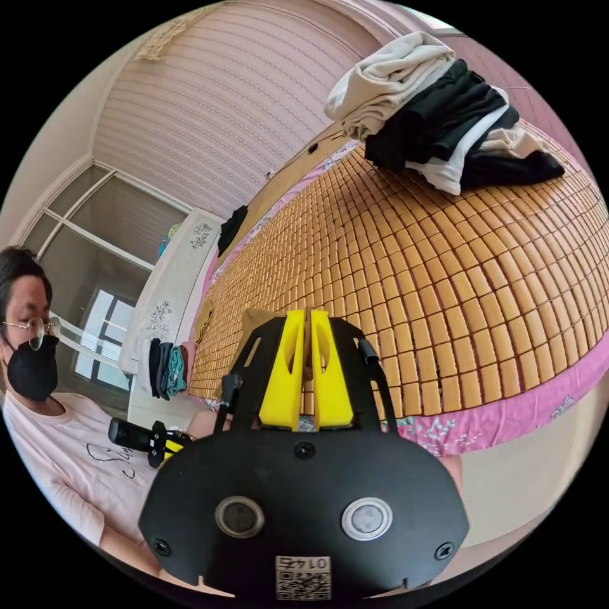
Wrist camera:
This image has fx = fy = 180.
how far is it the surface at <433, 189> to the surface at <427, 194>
18 mm
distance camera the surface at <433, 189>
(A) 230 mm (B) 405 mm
A
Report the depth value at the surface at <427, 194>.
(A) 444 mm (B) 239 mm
B
